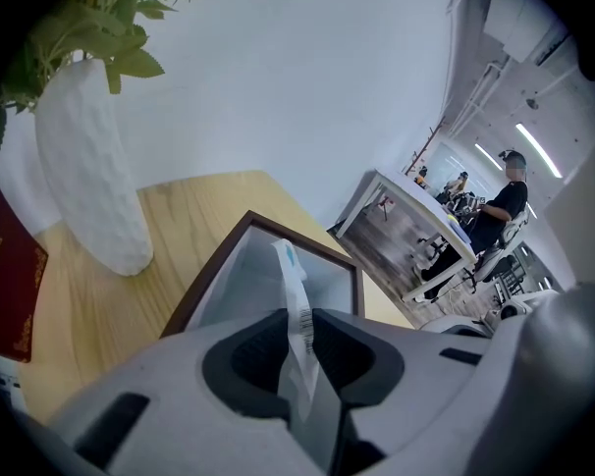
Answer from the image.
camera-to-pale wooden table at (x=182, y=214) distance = 20.2 centimetres
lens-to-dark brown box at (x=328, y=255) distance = 14.0 centimetres
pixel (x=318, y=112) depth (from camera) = 35.2 centimetres
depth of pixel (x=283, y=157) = 40.4 centimetres
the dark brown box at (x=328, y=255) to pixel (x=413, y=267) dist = 221.1 centimetres
